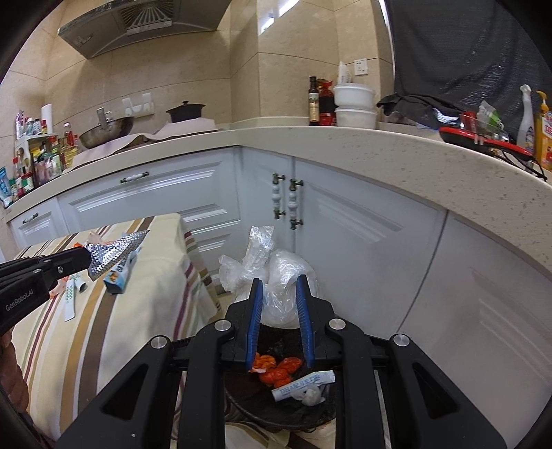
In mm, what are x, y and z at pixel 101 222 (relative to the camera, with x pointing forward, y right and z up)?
(610, -691, 41)

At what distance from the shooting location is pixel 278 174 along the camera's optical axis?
1.717 ft

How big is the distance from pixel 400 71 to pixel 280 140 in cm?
77.0

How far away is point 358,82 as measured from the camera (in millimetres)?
759

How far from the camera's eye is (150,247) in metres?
0.34

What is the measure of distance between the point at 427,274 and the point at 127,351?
14.06 inches

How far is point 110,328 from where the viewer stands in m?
0.17

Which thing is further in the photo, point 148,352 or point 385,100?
point 385,100

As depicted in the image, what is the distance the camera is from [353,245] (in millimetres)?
340

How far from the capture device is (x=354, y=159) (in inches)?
9.82

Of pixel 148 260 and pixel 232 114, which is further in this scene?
pixel 232 114

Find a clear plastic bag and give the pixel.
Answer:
(276, 286)

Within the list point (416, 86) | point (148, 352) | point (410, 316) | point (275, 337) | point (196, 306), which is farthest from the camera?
point (416, 86)

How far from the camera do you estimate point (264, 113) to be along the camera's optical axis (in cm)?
79.7

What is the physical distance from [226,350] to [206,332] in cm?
1.1

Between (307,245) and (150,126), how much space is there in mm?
1156

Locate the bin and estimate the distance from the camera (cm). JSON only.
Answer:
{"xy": [276, 400], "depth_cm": 31.5}

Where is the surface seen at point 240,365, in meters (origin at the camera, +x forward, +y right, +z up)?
(0.064, -0.013, -0.047)

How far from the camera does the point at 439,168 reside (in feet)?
0.48
